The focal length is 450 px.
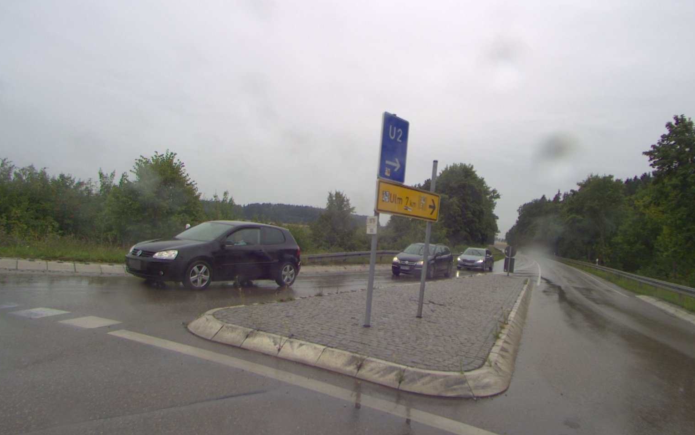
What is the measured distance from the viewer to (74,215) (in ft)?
68.2

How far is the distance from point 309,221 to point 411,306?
24121 millimetres

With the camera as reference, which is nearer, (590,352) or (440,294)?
(590,352)

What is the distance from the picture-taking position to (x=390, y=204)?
6.46 m

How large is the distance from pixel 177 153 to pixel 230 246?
1192cm

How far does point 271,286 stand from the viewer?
1104cm

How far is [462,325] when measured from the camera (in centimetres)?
717

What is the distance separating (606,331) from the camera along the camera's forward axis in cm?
939

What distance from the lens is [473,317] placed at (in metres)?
8.10

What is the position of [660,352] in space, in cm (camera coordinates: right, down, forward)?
(559, 231, 768)

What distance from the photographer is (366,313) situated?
280 inches

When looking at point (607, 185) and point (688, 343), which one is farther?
point (607, 185)

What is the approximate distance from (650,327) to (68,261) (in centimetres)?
1398

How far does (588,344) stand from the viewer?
25.3ft

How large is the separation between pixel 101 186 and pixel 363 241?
2019cm

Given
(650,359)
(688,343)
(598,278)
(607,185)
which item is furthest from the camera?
(607,185)

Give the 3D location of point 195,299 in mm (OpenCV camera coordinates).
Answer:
(-2741, 1429, 8208)

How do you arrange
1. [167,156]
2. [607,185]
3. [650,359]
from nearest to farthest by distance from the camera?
[650,359] < [167,156] < [607,185]

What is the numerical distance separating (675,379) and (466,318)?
10.2 ft

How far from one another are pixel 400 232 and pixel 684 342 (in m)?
35.9

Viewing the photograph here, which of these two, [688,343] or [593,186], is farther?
[593,186]

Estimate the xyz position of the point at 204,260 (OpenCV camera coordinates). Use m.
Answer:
(-2.86, 0.84, 9.15)

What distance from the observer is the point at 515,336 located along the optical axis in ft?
23.5
